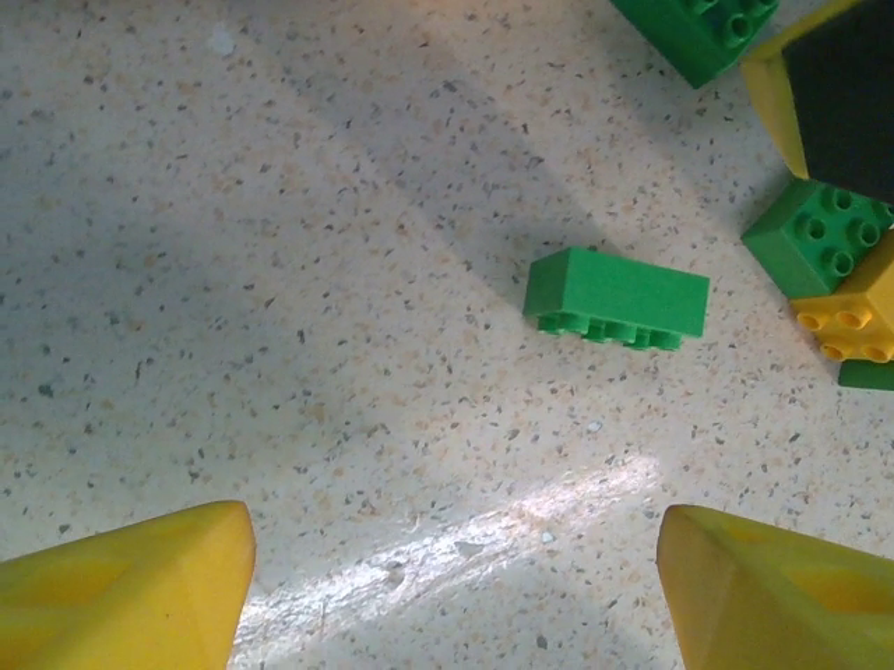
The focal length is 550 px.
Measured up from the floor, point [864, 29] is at nine centimetres.
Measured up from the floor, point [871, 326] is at three centimetres.
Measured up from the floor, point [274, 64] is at zero centimetres.
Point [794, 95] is seven centimetres above the floor.
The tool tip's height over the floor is nine centimetres.
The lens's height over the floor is eighteen centimetres.
